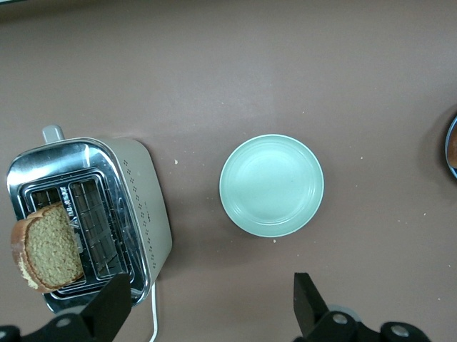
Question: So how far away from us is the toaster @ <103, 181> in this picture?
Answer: 362 millimetres

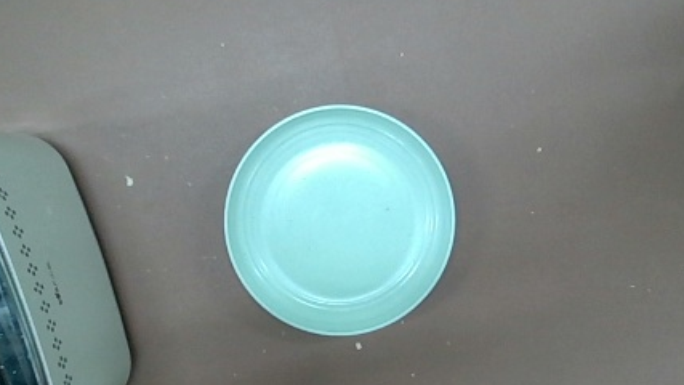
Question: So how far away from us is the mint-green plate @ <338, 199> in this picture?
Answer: 550 millimetres

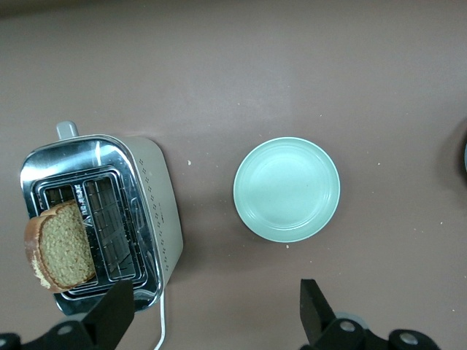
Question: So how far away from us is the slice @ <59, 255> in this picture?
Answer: 344 millimetres

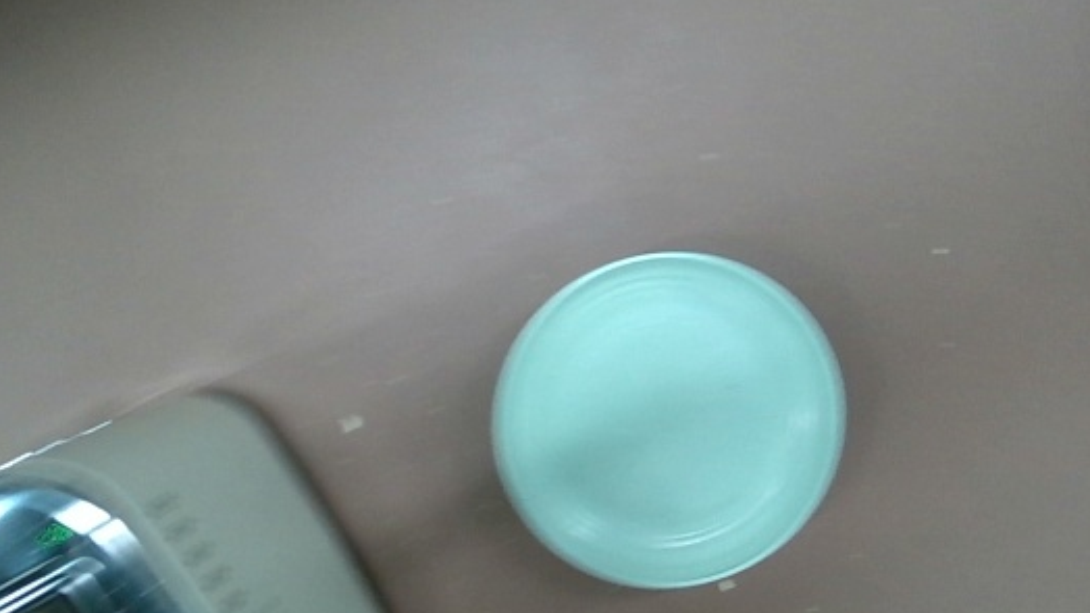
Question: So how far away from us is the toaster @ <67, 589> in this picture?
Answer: 315 millimetres

